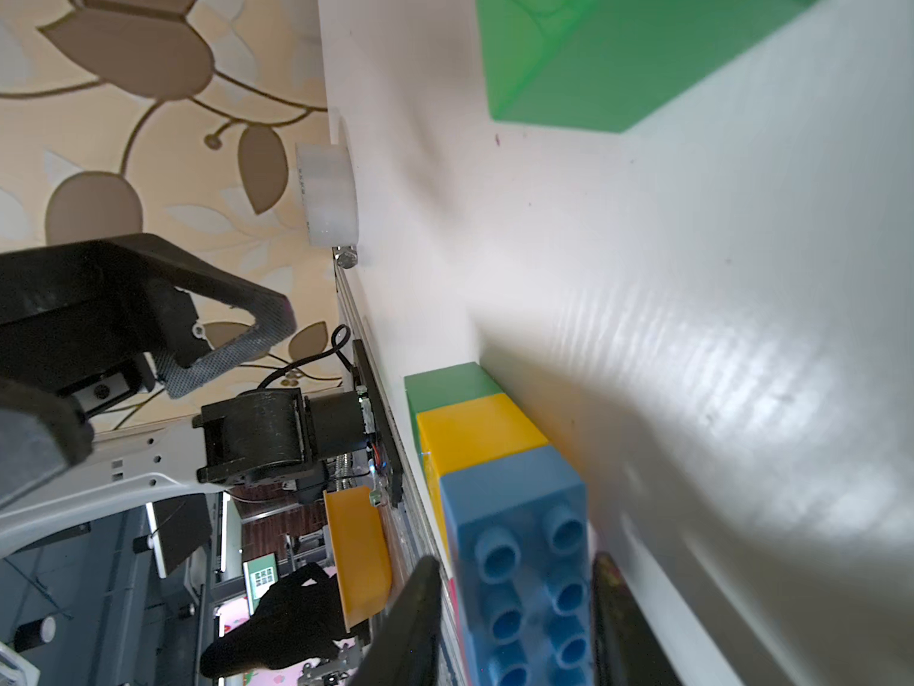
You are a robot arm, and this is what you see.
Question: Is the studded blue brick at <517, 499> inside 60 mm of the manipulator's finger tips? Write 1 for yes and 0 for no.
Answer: 1

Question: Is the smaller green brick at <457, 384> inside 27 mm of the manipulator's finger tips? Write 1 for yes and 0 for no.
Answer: 0

